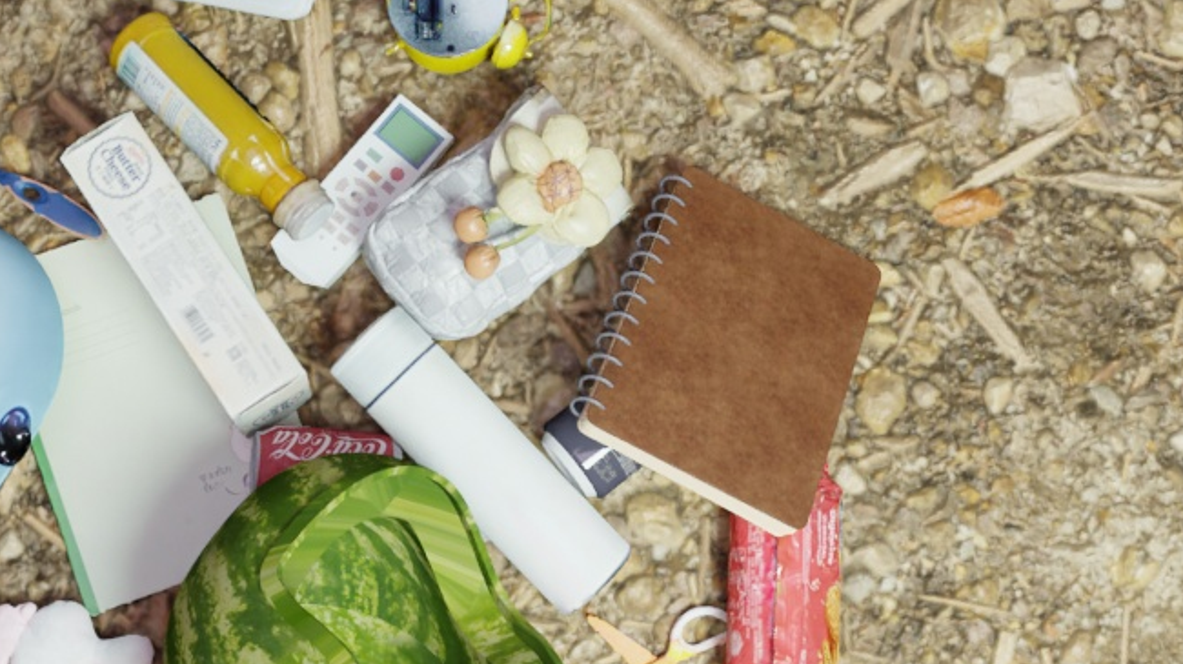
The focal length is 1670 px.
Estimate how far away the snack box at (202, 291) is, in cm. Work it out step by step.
Edges: (94, 129), (288, 417)
Actual size across the line of sight: about 23.0 cm
Size in the image = sqrt((288 - 94)^2 + (417 - 129)^2) = 347 px
Distance = focal length * actual size / size in the image = 1670 * 23.0 / 347 = 110.7 cm
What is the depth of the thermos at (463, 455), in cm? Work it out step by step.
Edges: (360, 336), (603, 589)
Actual size across the line of sight: about 23.4 cm
Size in the image = sqrt((603 - 360)^2 + (589 - 336)^2) = 351 px
Distance = focal length * actual size / size in the image = 1670 * 23.4 / 351 = 111.3 cm
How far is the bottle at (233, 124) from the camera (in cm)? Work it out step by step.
Edges: (123, 28), (319, 228)
Actual size across the line of sight: about 19.1 cm
Size in the image = sqrt((319 - 123)^2 + (228 - 28)^2) = 280 px
Distance = focal length * actual size / size in the image = 1670 * 19.1 / 280 = 113.9 cm
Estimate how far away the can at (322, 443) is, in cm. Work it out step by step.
Edges: (253, 480), (399, 448)
Actual size across the line of sight: about 10.0 cm
Size in the image = sqrt((399 - 253)^2 + (480 - 448)^2) = 149 px
Distance = focal length * actual size / size in the image = 1670 * 10.0 / 149 = 112.1 cm
